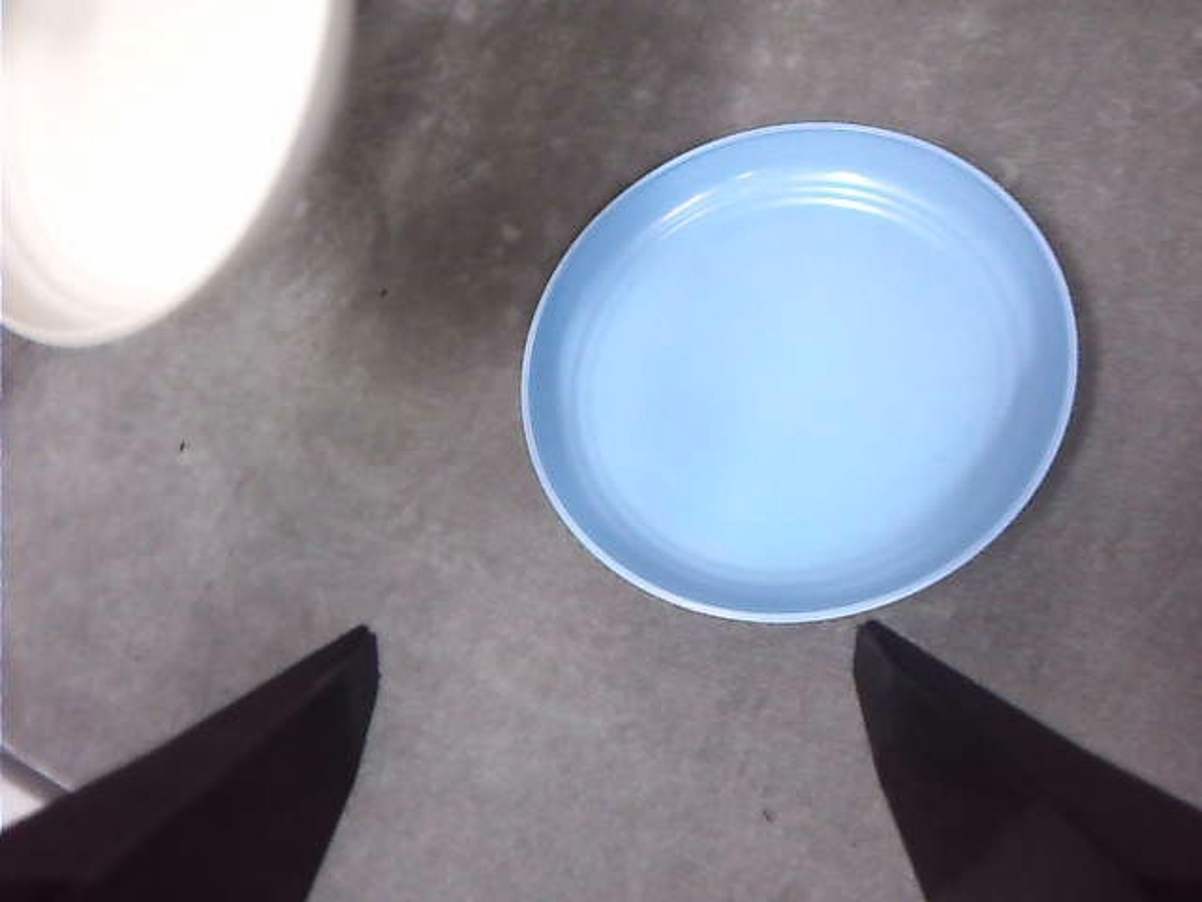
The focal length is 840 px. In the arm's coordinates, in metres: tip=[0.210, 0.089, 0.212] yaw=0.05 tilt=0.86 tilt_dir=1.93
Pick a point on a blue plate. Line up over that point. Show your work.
Blue plate: at (799, 374)
Spot straight below the gripper: (801, 761)
Error right in the image: about 0.014 m
Error up in the image: about 0.138 m
Image right, in the arm's axes = (cos(yaw), sin(yaw)) = (cos(0.05), sin(0.05)) = (0.999, 0.050)
Image up, in the arm's axes = (-sin(yaw), cos(yaw)) = (-0.050, 0.999)
Move = error right * image right + error up * image up = 0.014 * (0.999, 0.050) + 0.138 * (-0.050, 0.999) = (0.007, 0.139) m
New position = tip + move = (0.210, 0.089) + (0.007, 0.139) = (0.217, 0.228) m
Distance to move = sqrt(0.007^2 + 0.139^2) = 0.139 m
Lined up already (within 0.02 m)? 0.139 >= 0.02, so no
